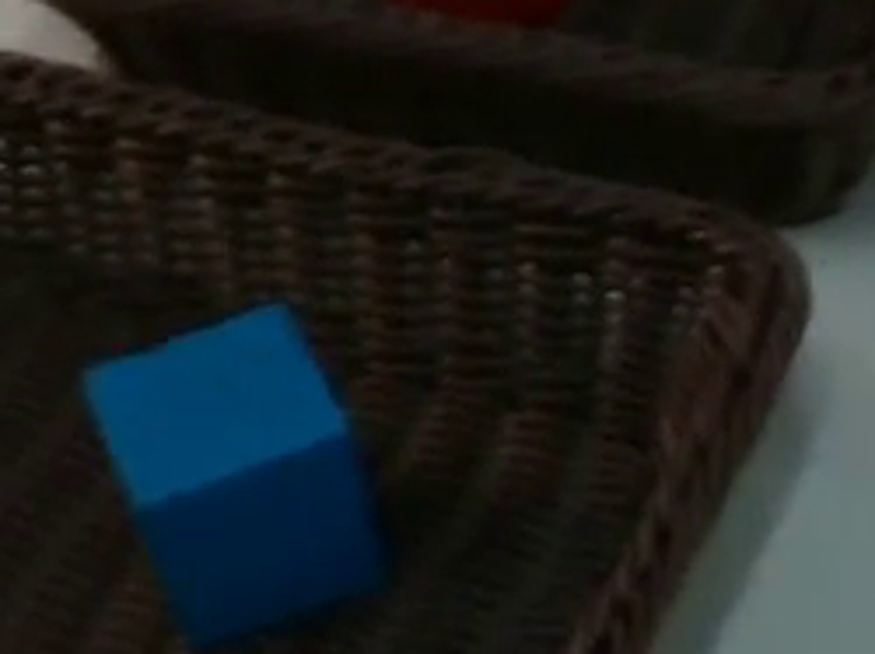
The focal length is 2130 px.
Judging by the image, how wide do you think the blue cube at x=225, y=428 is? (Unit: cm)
4.9 cm
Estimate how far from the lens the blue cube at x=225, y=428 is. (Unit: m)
0.472 m
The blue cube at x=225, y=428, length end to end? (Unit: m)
0.069 m
